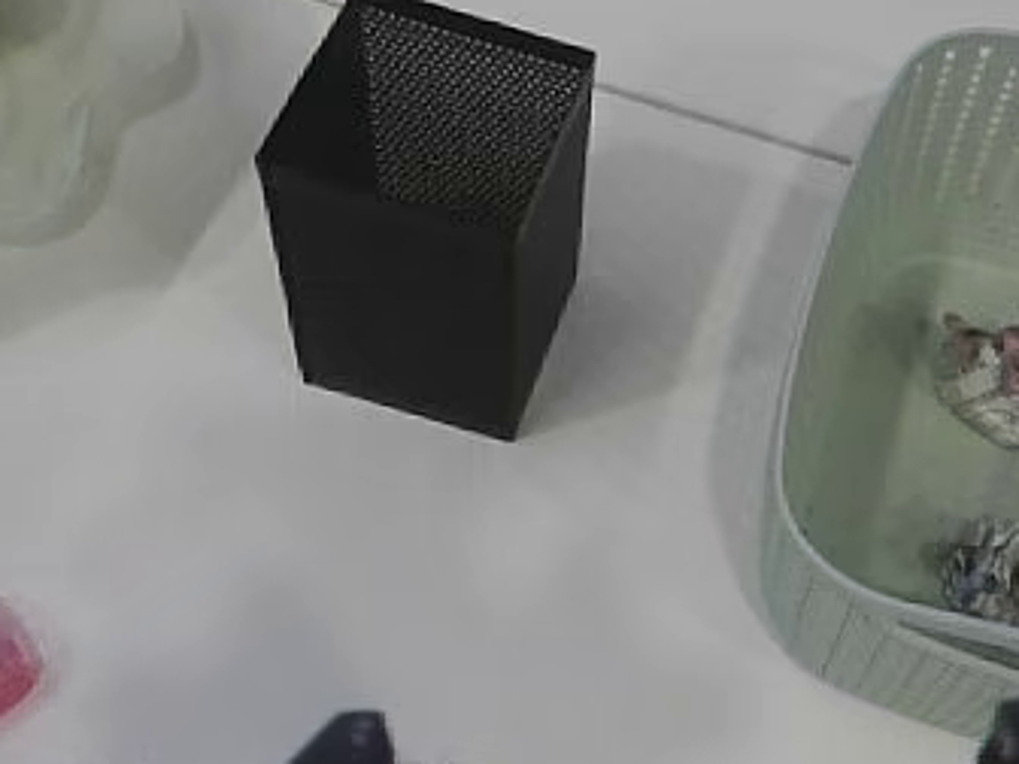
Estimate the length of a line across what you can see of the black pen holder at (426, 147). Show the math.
True size: about 12.1 cm
Edge pixels: (363, 395), (475, 20)
Size in pixels = sqrt((475 - 363)^2 + (395 - 20)^2) = 391 px
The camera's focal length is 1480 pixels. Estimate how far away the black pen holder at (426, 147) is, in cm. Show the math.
Depth = focal length * true size / size in pixels = 1480 * 12.1 / 391 = 45.8 cm
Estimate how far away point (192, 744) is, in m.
0.415
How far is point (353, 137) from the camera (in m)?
0.458
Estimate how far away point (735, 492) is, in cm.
47.5
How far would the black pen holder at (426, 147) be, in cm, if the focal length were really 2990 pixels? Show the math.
Depth = focal length * true size / size in pixels = 2990 * 12.1 / 391 = 92.5 cm
